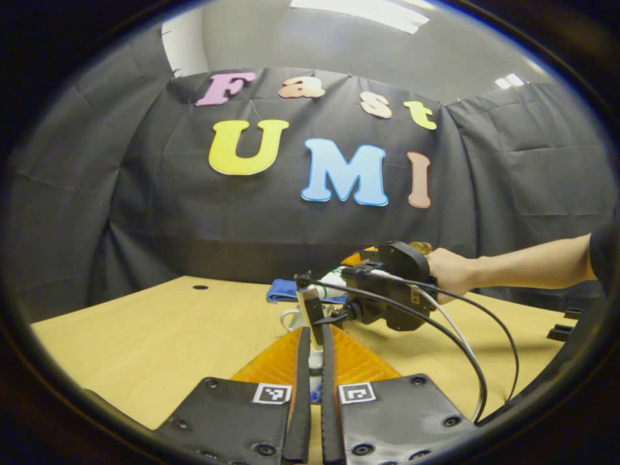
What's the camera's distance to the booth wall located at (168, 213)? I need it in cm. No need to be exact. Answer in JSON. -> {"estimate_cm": 77}
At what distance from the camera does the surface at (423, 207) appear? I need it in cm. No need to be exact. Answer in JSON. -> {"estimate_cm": 89}
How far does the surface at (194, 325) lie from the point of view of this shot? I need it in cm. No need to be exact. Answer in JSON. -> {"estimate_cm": 36}
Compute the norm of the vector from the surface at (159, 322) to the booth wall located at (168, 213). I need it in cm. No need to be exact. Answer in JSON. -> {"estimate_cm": 62}
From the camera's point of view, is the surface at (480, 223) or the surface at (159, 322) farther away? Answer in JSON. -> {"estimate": "surface at (480, 223)"}
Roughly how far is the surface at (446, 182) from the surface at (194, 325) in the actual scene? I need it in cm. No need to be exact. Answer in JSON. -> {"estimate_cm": 124}
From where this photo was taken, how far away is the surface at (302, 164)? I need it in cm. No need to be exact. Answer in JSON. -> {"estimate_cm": 85}
